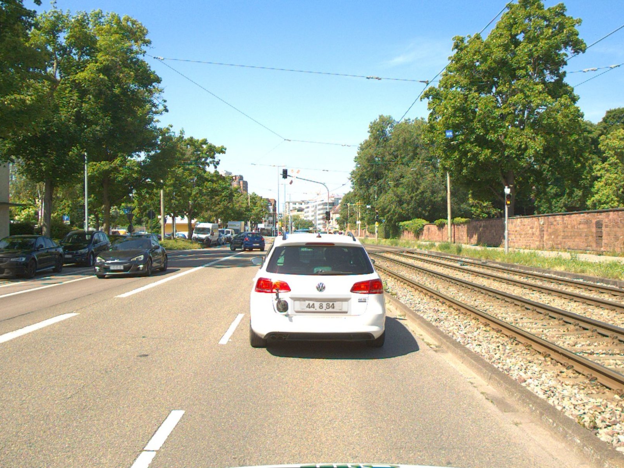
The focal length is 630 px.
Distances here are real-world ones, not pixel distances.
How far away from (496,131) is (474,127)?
6.26 feet

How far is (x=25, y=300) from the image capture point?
1413 cm

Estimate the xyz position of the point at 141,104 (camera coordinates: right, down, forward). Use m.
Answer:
(-9.45, -6.84, 34.88)

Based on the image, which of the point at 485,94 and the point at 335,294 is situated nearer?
the point at 335,294

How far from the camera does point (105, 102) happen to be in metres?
36.1

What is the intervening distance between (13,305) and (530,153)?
33448 millimetres

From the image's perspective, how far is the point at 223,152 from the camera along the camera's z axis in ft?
242

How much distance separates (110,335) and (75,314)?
2.43m

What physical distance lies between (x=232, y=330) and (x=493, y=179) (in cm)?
4185

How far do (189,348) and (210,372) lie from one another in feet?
4.12

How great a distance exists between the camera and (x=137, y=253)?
21727mm

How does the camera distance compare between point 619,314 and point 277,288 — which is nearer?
point 277,288

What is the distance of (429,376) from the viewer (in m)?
6.62

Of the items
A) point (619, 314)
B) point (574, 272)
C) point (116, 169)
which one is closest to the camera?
point (619, 314)

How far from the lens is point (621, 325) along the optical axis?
10.2 metres

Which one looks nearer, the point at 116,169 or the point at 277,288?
the point at 277,288

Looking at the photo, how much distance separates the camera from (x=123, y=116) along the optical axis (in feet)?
111

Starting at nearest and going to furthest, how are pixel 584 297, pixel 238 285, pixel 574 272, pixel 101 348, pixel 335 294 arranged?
pixel 335 294 → pixel 101 348 → pixel 584 297 → pixel 238 285 → pixel 574 272

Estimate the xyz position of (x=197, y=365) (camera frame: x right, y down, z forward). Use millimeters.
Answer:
(-1272, 1397, 7024)

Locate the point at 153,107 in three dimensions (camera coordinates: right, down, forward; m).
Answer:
(-8.86, -6.76, 35.22)

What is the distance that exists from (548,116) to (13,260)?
31842 millimetres

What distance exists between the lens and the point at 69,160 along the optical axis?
108 ft

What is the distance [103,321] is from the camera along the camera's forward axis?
33.7ft
